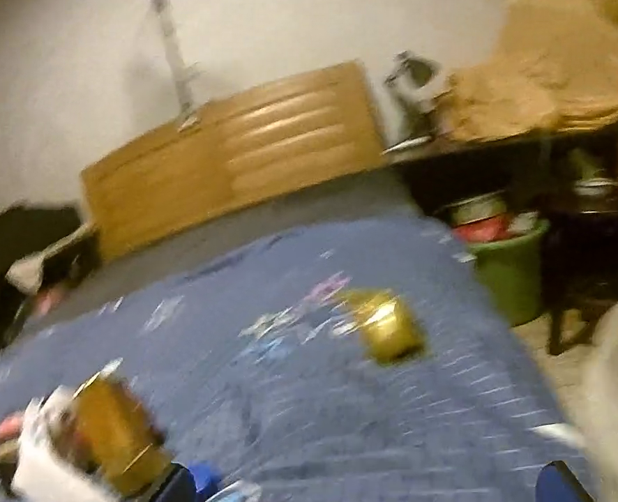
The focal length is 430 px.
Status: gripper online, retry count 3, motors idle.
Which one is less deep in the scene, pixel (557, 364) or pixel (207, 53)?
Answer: pixel (557, 364)
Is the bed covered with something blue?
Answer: Yes, the bed has a blue cover.
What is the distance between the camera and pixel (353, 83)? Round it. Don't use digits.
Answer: one hundred eighty-four centimetres
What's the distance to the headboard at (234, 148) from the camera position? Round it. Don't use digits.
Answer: one hundred ninety-five centimetres
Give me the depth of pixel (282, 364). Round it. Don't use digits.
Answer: thirty-nine centimetres
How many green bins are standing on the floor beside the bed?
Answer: There is one green bin beside the bed.
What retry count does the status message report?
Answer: 3 retries
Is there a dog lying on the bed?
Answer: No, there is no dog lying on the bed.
